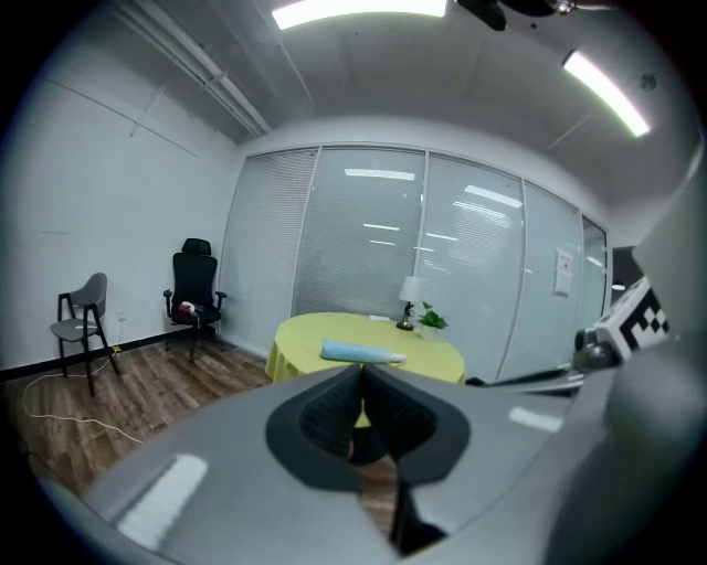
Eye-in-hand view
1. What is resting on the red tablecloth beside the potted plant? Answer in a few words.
A lamp, but the cloth is yellow-green.
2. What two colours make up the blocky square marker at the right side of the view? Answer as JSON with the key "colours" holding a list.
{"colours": ["black", "white"]}
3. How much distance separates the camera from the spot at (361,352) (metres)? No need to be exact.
Estimated at 0.6 metres.
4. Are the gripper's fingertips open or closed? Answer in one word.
Closed
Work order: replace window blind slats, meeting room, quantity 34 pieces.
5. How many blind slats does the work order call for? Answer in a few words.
34 pieces
